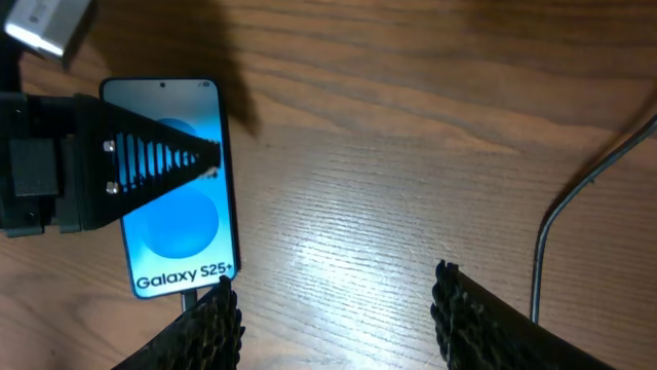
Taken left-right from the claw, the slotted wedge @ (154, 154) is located 10 cm left.
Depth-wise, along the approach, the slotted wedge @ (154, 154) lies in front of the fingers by 11 cm.
